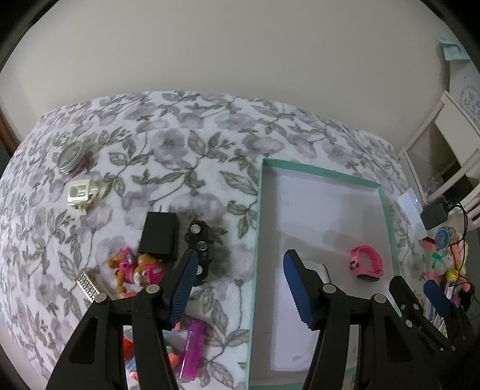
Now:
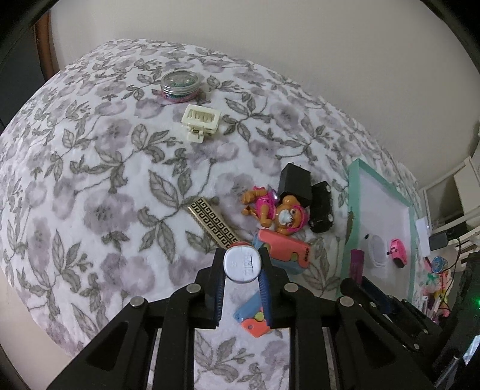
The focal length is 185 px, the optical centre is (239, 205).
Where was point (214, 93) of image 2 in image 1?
[101, 151]
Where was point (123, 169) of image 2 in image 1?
[46, 253]
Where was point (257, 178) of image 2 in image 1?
[128, 237]
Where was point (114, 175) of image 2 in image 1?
[42, 259]
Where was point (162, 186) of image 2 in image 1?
[66, 264]
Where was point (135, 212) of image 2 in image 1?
[57, 287]
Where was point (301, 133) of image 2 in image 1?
[185, 158]
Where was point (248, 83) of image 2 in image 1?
[136, 121]
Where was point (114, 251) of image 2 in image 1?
[54, 317]
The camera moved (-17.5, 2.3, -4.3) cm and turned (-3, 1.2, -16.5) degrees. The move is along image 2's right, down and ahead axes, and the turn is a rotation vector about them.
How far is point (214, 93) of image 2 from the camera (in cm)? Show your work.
Same point in image 1: (101, 151)
Lens distortion: too large to triangulate
Depth by eye ≈ 29.2 cm
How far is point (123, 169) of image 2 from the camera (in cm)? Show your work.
Same point in image 1: (46, 253)
Lens distortion: too large to triangulate
Depth by eye ≈ 20.0 cm
